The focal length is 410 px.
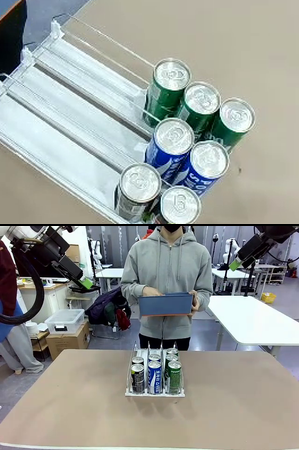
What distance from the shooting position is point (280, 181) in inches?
26.23

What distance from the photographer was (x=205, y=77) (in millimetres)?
737

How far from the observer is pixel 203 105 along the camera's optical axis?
540 mm

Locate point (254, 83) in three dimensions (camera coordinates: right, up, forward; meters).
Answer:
(0.197, 0.057, 0.752)

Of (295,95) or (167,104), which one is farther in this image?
(295,95)

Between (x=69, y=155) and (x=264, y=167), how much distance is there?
32.5 cm

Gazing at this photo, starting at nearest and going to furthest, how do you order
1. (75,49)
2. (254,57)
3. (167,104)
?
(167,104) → (75,49) → (254,57)

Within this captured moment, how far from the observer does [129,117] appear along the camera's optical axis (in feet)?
2.187

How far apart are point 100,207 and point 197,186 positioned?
15.7 cm

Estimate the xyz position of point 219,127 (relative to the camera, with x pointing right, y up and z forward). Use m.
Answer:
(0.094, -0.020, 0.545)

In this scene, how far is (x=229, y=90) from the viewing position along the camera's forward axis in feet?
2.408

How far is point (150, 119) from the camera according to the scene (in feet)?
2.143

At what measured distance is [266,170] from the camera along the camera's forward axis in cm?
67.2

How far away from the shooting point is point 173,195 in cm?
49.2

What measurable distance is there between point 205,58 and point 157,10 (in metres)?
0.139

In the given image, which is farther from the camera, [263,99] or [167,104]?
[263,99]

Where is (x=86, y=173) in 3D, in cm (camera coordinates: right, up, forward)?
(-9.6, -9.3, 61.1)

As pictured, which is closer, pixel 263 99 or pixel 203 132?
pixel 203 132

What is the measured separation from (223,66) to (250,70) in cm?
5.5

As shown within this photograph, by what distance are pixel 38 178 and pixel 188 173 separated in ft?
0.770

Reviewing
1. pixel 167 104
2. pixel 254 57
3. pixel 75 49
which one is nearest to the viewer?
pixel 167 104

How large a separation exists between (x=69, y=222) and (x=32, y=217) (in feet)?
0.186

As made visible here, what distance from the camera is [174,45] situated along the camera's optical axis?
2.490 feet
